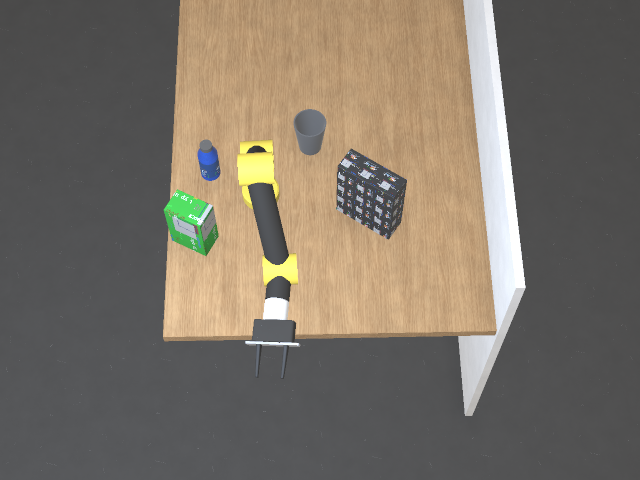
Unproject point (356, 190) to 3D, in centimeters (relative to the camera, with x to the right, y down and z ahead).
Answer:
(8.4, -11.4, 244.5)

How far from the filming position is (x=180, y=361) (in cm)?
306.1

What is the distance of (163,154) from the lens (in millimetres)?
3377

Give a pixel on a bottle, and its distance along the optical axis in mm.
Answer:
[208,161], 2545 mm

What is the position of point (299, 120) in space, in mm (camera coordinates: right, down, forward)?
(-50, -294, 2609)

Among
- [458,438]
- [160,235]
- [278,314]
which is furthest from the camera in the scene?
[160,235]

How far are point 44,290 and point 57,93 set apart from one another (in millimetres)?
709

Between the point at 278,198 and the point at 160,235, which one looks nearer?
the point at 278,198

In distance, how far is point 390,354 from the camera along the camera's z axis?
3.07m

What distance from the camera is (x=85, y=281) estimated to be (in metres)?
3.17

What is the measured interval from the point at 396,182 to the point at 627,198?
1208 mm

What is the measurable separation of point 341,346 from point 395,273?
62.6cm

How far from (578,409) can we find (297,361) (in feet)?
2.65

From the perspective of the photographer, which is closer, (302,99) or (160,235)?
(302,99)

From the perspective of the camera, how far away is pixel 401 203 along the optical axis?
246.4 centimetres

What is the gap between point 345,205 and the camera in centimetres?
254.1

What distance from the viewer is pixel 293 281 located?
7.632 feet

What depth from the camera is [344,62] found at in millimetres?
2787

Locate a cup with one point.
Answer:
(310, 130)
